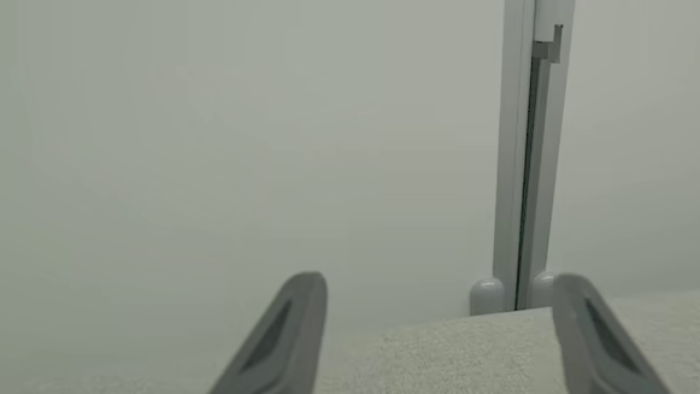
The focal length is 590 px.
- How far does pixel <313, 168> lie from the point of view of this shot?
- 57.5 cm
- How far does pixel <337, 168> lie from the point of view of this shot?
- 57.7 cm
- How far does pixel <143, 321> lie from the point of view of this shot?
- 61.5 cm
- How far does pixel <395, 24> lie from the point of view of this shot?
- 53.9 cm
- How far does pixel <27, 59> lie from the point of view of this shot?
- 53.1 cm
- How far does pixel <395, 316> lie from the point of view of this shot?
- 63.2 cm
